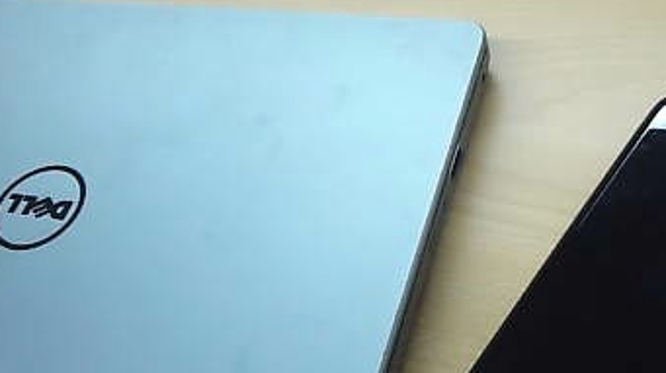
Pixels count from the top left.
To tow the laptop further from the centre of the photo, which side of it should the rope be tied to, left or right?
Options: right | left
left
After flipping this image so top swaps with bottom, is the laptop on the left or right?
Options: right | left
left
